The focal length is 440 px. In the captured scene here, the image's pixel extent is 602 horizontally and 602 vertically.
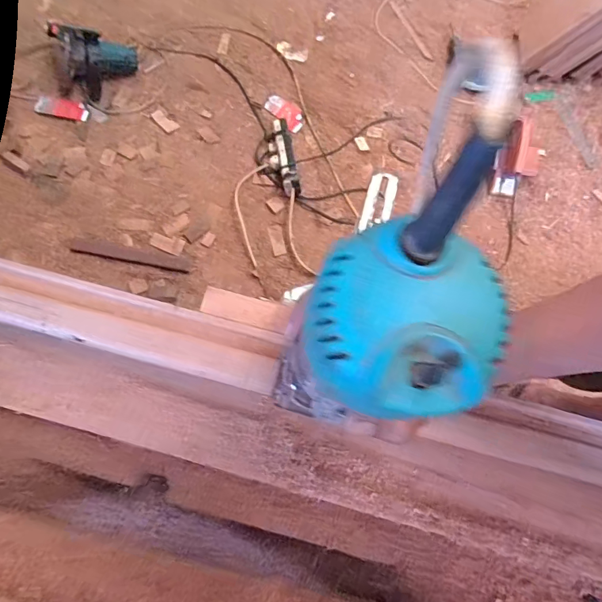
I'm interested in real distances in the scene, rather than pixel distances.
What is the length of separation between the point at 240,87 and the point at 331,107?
1.038 ft

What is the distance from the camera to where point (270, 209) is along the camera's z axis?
1298mm

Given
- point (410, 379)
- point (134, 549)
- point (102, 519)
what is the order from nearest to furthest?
point (410, 379) → point (134, 549) → point (102, 519)

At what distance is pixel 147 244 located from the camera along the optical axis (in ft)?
4.062

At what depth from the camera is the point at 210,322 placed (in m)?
0.357

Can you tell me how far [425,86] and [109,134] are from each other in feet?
3.551

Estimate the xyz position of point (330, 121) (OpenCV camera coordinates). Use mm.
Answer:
(96, -595, 1471)

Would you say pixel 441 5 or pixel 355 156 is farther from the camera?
pixel 441 5

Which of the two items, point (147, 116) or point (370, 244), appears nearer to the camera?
point (370, 244)

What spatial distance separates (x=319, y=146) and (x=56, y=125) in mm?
832

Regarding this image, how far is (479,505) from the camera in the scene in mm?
389

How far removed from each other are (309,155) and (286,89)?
274 mm

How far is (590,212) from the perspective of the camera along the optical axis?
138.2 cm

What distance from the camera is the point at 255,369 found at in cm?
35.2

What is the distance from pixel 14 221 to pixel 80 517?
0.987m

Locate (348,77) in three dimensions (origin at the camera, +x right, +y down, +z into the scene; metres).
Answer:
(0.167, -0.789, 1.564)

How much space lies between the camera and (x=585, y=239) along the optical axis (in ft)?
4.355

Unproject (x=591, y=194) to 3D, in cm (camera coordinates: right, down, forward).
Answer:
(91.4, -33.3, 139.3)

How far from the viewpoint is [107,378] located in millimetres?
398

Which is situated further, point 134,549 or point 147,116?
point 147,116

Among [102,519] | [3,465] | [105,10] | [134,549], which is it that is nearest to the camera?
[134,549]

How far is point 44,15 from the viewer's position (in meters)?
1.650

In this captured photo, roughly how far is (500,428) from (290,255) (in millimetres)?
946
